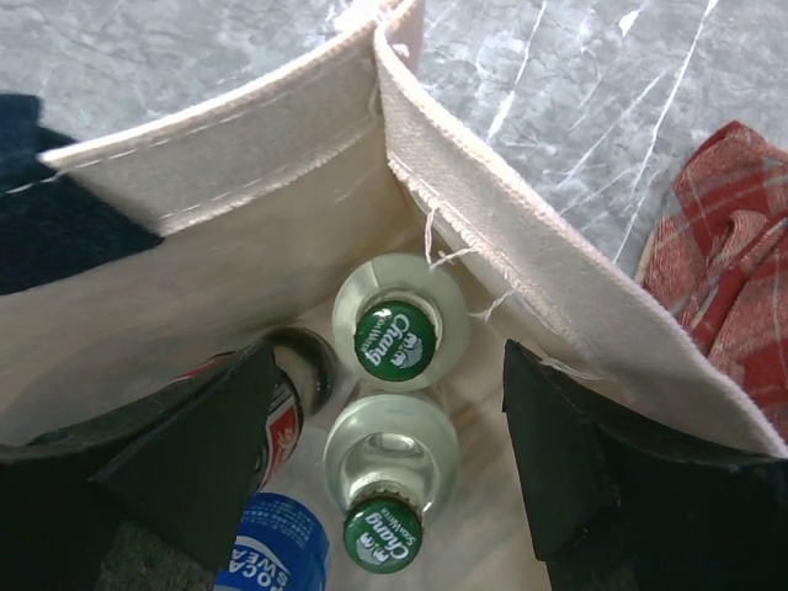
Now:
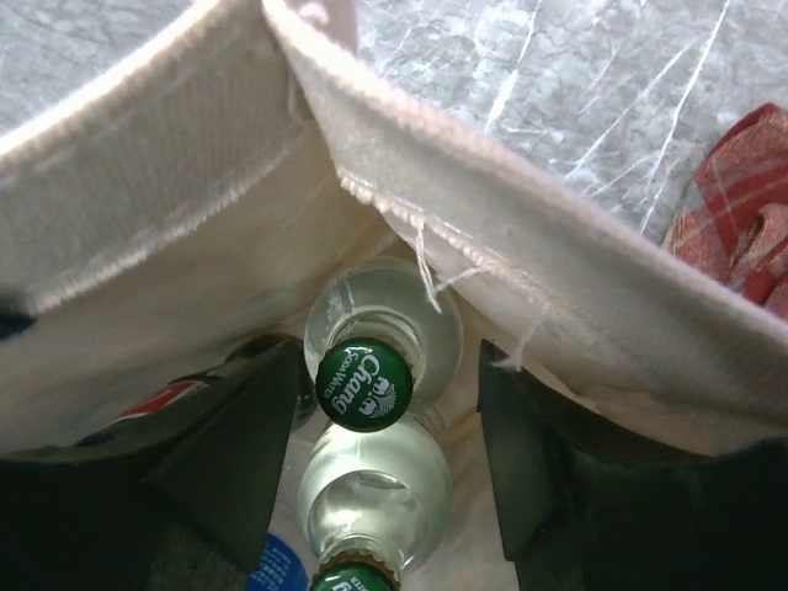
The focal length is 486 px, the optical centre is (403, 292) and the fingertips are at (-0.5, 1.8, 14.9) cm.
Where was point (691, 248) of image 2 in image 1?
[670, 249]
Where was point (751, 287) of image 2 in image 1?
[725, 283]
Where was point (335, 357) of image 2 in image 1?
[371, 317]
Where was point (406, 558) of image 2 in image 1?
[427, 502]
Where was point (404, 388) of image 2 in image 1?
[429, 343]
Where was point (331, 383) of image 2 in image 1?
[368, 338]
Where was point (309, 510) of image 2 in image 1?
[336, 467]
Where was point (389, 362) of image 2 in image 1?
[417, 321]
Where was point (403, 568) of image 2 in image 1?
[424, 511]
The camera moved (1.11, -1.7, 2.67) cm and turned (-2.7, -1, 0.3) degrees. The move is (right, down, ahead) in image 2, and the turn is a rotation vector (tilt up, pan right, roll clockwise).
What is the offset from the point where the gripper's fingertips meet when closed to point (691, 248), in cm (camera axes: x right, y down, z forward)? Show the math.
In image 1: (670, 249)
Lens distortion: small
Corrected for the turn = (670, 249) rotated by (2.7, 1, -0.3) degrees = (682, 224)
Disparity in y = 224 - 248 = -24 px
Pixels from centre = 224 - 292 = -68 px
Depth = (focal length * move down - pixels from centre * move ahead) / disparity = (486 * (-1.7) - (-68) * 2.67) / (-24) = (-826.2 - (-181.56)) / (-24) = -644.64 / (-24) = 26.9 cm
Right of the camera ~ 16.2 cm
Down from the camera ~ -2.5 cm
From the fingertips = (right, down, depth) - fingertips = (16.2, -2.5, 26.9) - (-0.5, 1.8, 14.9) = (16.7, -4.3, 12.0) cm
Would the fingertips close on that exact spot? no
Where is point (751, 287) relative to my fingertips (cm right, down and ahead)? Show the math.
In image 1: (725, 283)
Lens distortion: small
Corrected for the turn = (725, 283) rotated by (2.7, 1, -0.3) degrees = (738, 258)
Disparity in y = 258 - 287 = -29 px
Pixels from centre = 258 - 292 = -34 px
Depth = (focal length * move down - pixels from centre * move ahead) / disparity = (486 * (-1.7) - (-34) * 2.67) / (-29) = (-826.2 - (-90.78)) / (-29) = -735.42 / (-29) = 25.4 cm
Right of the camera ~ 18.5 cm
Down from the camera ~ -0.3 cm
From the fingertips = (right, down, depth) - fingertips = (18.5, -0.3, 25.4) - (-0.5, 1.8, 14.9) = (19.0, -2.1, 10.5) cm
Would the fingertips close on that exact spot? no
